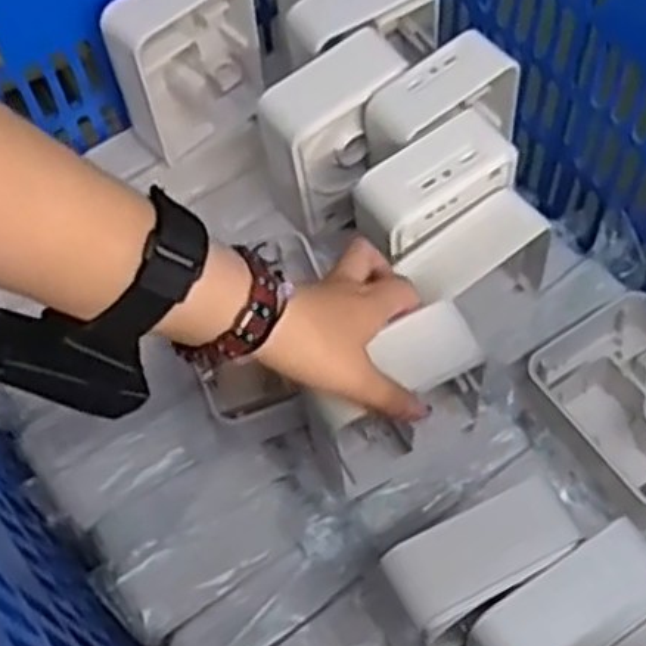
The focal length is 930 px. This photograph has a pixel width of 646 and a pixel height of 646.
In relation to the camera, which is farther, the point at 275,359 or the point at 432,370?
the point at 432,370

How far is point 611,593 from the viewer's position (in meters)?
0.415

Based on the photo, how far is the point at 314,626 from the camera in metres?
0.538

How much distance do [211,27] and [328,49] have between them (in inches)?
4.92

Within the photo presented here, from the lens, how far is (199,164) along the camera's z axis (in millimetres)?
722

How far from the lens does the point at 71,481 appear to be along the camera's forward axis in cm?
58.9

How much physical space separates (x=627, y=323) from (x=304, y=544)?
0.253 meters

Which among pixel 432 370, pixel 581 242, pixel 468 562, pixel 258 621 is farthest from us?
pixel 581 242

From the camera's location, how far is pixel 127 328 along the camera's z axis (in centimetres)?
39.5

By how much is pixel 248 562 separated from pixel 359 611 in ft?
0.244

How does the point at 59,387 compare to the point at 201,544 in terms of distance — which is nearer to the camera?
the point at 59,387

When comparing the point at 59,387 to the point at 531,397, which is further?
the point at 531,397

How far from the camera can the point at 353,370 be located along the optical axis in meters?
0.449

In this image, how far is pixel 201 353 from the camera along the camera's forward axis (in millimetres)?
424

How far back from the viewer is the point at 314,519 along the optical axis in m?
0.562

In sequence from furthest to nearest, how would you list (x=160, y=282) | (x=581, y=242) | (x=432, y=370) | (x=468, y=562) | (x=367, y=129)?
(x=581, y=242), (x=367, y=129), (x=432, y=370), (x=468, y=562), (x=160, y=282)

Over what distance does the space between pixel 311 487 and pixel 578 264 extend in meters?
0.249

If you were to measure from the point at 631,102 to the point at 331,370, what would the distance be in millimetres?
285

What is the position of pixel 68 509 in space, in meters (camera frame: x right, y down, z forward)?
(-0.157, 0.116, 0.582)

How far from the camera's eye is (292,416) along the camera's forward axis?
60.2 centimetres

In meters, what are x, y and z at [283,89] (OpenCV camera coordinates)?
(-0.024, -0.144, 0.591)

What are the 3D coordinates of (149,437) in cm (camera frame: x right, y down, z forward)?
(-11.2, 7.4, 60.5)

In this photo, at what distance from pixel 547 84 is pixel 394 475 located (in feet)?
0.942
